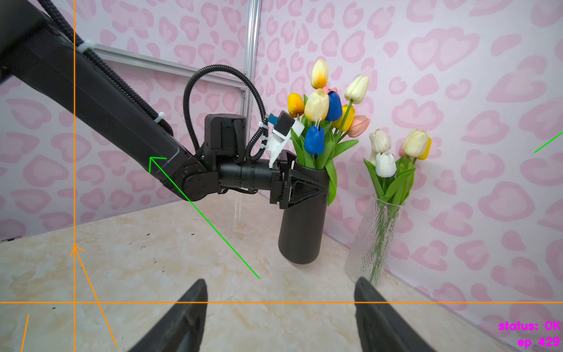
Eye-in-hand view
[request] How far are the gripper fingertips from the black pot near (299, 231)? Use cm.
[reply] approx. 31.6 cm
